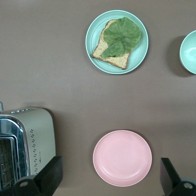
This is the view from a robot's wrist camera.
Measured sideways from the fingers, the position of the pink plate at (x=122, y=158) is 0.3 in right.
Along the tool axis, the pink plate at (x=122, y=158) sits beyond the tool tip by 15.5 in.
